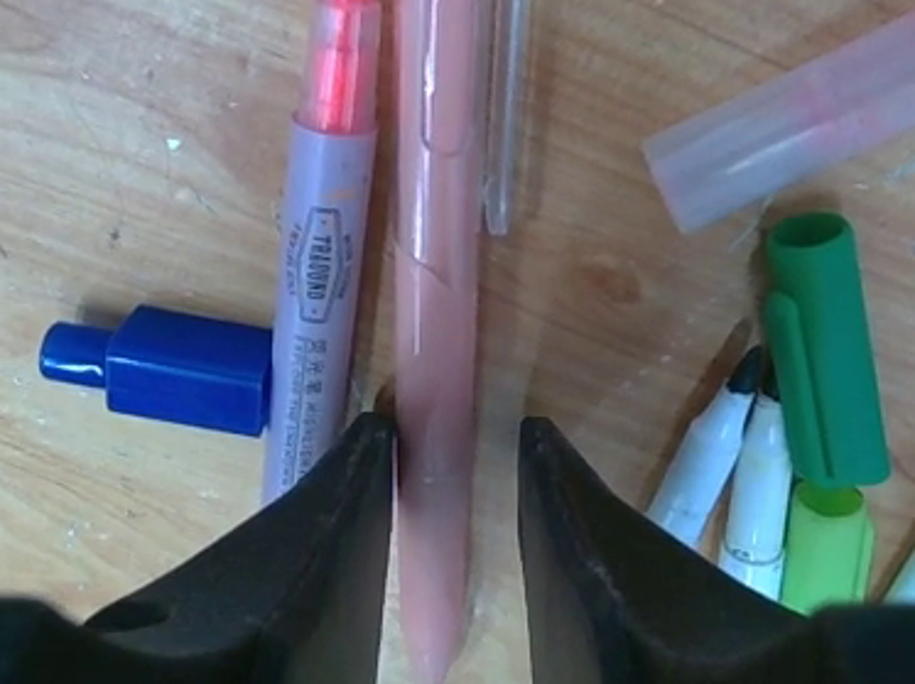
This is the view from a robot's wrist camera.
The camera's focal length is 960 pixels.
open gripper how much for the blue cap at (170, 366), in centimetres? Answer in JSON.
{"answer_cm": 1.6}
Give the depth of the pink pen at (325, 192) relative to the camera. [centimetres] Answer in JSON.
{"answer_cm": 12.3}
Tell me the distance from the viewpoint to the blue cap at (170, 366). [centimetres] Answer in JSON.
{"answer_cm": 13.6}
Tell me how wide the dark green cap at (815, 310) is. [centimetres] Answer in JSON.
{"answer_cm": 1.2}
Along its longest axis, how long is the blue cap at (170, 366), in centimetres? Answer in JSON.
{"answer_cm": 3.4}
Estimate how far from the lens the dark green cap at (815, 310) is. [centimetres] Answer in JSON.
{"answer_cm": 12.4}
